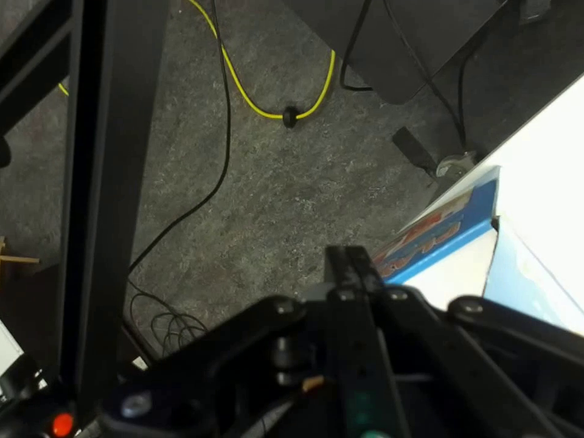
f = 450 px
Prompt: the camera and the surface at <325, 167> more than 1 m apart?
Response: Yep

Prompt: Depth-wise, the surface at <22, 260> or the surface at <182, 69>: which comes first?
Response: The surface at <182, 69>

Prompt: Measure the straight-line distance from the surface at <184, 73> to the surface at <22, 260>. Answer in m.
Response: 1.62 m

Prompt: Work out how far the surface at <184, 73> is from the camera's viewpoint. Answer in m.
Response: 1.55 m

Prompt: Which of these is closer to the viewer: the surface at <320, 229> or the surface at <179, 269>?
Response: The surface at <320, 229>

